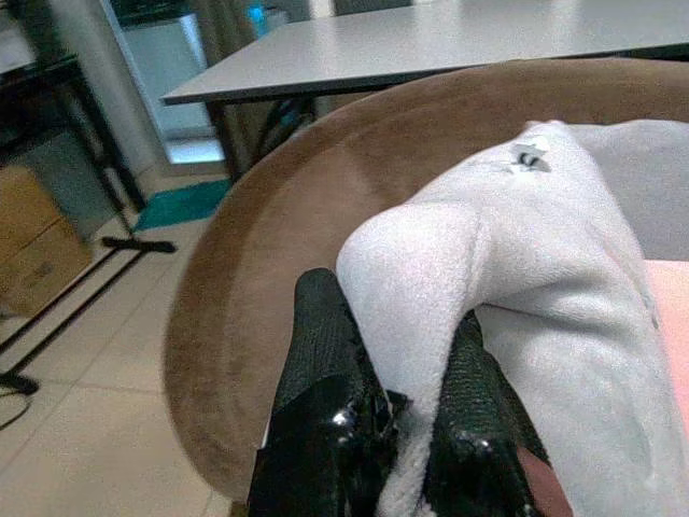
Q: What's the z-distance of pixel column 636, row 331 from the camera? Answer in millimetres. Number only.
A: 97
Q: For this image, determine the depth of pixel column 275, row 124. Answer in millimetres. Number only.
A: 941
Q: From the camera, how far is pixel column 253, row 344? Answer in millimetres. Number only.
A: 442
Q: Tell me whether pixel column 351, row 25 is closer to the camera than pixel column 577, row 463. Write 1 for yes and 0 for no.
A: 0
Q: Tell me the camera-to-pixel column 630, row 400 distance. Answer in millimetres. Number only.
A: 93
